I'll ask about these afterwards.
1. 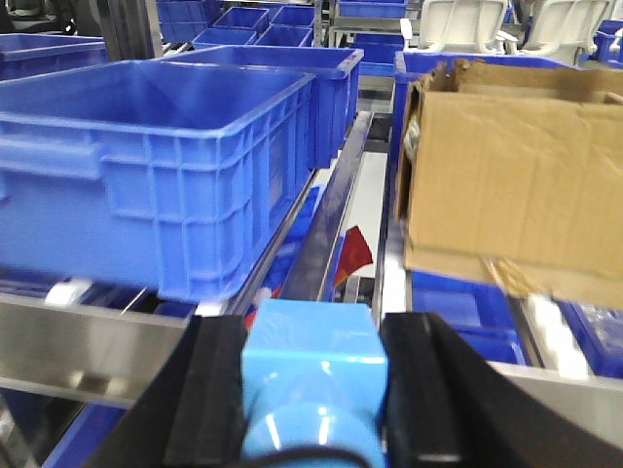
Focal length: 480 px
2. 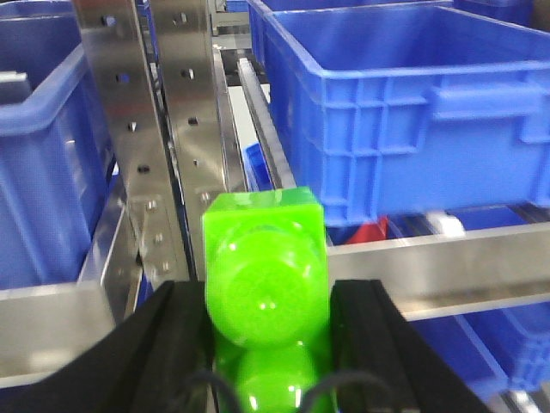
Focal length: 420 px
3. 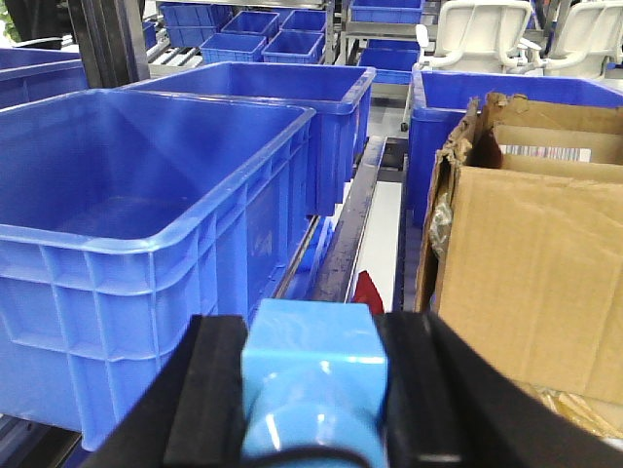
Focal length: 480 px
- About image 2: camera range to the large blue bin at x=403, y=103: 38.7 cm
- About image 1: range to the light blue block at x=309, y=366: 9.8 cm
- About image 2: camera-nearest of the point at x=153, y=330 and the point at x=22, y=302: The point at x=153, y=330
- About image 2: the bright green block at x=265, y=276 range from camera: 9.8 cm
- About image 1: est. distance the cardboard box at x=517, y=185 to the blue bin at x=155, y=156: 31.3 cm
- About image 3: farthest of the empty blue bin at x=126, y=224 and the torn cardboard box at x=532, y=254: The empty blue bin
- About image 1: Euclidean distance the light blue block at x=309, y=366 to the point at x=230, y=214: 33.0 cm
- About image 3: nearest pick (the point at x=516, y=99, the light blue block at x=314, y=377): The light blue block at x=314, y=377
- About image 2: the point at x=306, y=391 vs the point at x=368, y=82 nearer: The point at x=306, y=391
